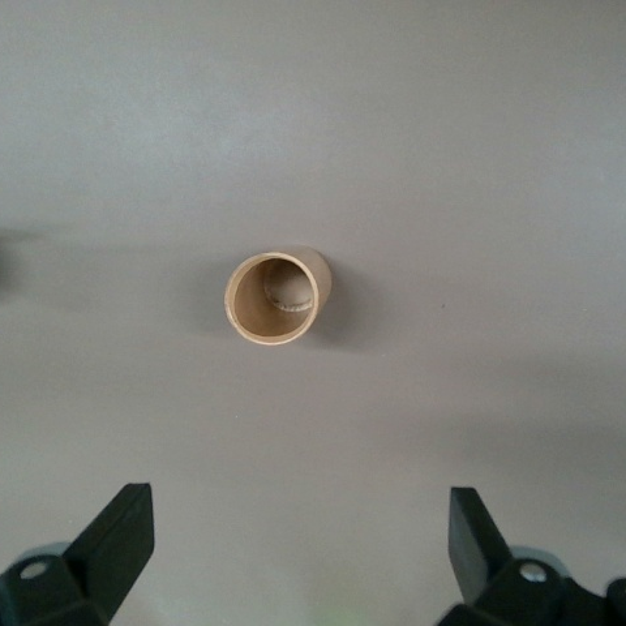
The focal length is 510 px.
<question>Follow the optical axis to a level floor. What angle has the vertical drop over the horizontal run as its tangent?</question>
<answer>Roughly 77°</answer>
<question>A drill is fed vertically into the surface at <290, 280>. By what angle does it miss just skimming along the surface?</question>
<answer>Roughly 87°</answer>
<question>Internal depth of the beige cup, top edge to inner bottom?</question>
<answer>Roughly 11.5 cm</answer>
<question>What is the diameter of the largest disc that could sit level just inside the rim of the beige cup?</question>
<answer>Roughly 7.4 cm</answer>
